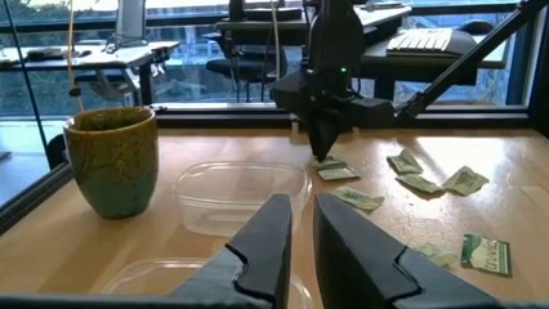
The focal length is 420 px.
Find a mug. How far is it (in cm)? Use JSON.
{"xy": [108, 134], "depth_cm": 43.0}
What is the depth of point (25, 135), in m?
3.484
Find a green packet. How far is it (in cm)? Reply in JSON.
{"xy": [486, 252], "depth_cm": 38.8}
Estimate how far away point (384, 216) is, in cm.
46.0
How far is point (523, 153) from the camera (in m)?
0.602
